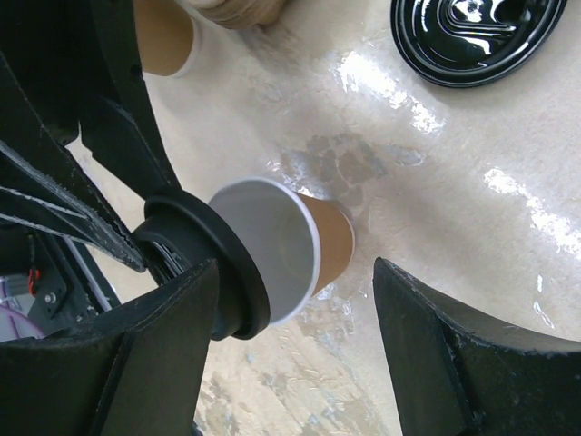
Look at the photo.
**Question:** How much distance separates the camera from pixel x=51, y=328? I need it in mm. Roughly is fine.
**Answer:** It's about 478 mm away.

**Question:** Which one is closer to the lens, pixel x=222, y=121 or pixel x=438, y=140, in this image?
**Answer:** Pixel x=438, y=140 is in front.

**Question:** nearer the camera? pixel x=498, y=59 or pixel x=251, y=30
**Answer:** Should be pixel x=498, y=59.

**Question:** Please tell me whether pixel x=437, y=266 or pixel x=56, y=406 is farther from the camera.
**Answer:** Pixel x=437, y=266, it's more distant.

